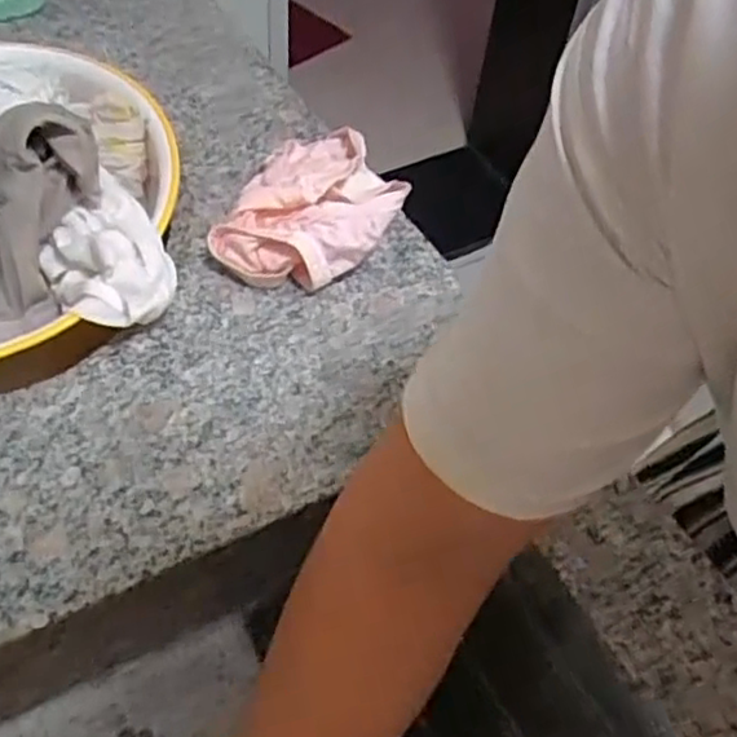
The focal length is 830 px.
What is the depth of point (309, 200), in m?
0.55
